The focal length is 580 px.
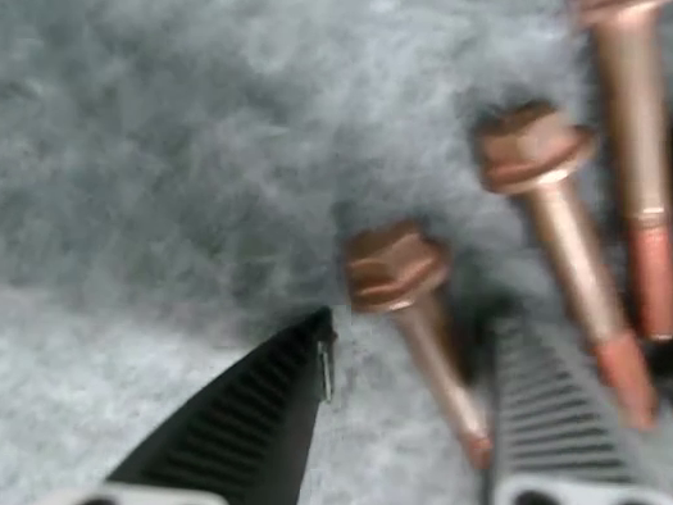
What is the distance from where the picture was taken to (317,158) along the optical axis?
0.349 ft

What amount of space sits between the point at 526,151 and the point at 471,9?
1.02 inches

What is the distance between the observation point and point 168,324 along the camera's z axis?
118 mm

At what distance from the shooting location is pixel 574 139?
9.9 cm

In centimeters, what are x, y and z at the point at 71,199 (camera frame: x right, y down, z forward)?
(-5.0, -1.0, 10.9)

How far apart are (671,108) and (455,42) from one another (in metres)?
0.041

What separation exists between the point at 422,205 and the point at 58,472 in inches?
3.90

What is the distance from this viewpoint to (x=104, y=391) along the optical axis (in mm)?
124

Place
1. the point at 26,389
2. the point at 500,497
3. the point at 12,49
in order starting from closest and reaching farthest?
the point at 500,497, the point at 12,49, the point at 26,389

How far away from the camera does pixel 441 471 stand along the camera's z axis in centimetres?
13.0

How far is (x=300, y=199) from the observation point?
0.109 metres

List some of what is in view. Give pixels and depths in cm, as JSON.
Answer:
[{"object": "copper-coloured hex-head bolt", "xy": [394, 268], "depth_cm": 10.6}]

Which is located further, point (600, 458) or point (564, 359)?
point (564, 359)

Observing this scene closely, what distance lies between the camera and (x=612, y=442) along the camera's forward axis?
8.6cm

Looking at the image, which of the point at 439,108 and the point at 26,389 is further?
the point at 26,389

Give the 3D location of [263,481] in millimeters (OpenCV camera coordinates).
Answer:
(-11, 35, 89)

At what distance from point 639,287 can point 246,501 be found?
0.083 metres

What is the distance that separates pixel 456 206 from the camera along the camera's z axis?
0.359 feet
